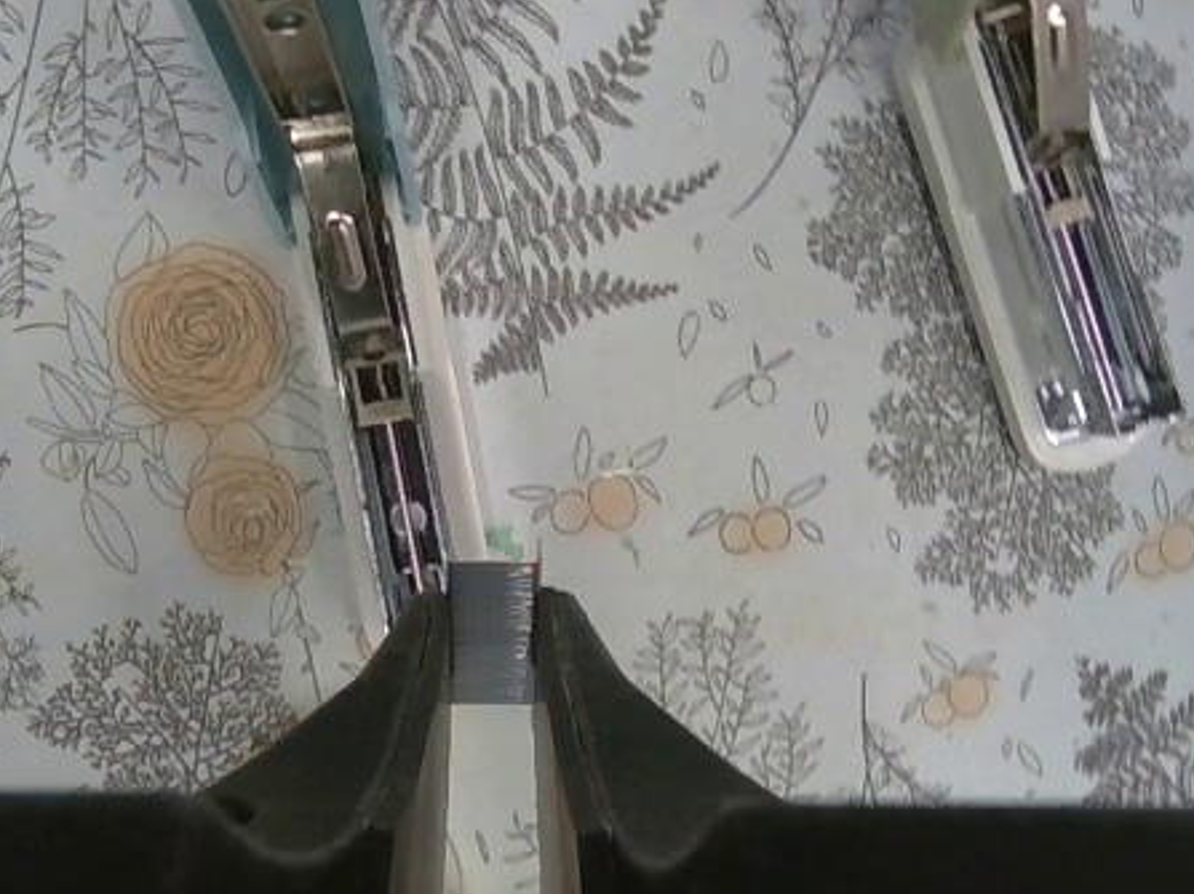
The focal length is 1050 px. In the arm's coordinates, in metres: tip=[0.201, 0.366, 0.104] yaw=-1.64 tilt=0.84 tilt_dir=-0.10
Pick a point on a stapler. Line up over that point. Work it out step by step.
Stapler: pixel (995, 68)
Where the gripper would land: (495, 609)
Error right in the image: about 0.099 m
Error up in the image: about 0.097 m
Image right, in the arm's axes = (cos(yaw), sin(yaw)) = (cos(-1.64), sin(-1.64)) = (-0.069, -0.998)
Image up, in the arm's axes = (-sin(yaw), cos(yaw)) = (0.998, -0.069)
Move = error right * image right + error up * image up = 0.099 * (-0.069, -0.998) + 0.097 * (0.998, -0.069) = (0.090, -0.105) m
Target = tip + move = (0.201, 0.366) + (0.090, -0.105) = (0.291, 0.261) m
Distance to move = sqrt(0.090^2 + (-0.105)^2) = 0.138 m
Lined up before moving (within 0.02 m)? 0.138 >= 0.02, so no
